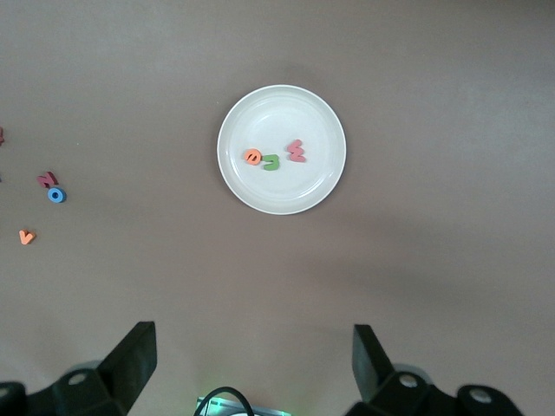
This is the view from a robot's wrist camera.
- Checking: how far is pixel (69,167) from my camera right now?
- 21.8 inches
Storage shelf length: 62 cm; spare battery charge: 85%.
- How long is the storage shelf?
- The storage shelf is 62 cm long.
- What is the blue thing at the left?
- A small ring-shaped piece
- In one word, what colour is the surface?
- Grey
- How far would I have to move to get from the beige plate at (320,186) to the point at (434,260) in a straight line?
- 9.6 inches
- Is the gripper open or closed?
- The gripper is open.
